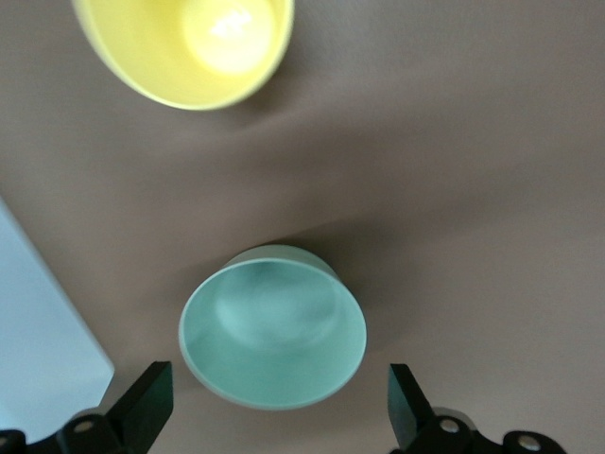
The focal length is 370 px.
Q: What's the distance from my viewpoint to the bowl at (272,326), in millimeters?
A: 291 millimeters
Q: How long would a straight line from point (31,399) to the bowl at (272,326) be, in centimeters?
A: 15.8 centimeters
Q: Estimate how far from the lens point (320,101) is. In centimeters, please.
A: 22.4 centimeters
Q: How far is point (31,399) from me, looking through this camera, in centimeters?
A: 21.9 centimeters
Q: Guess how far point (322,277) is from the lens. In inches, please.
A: 10.7 inches
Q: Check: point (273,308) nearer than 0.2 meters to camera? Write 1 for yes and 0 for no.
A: 0
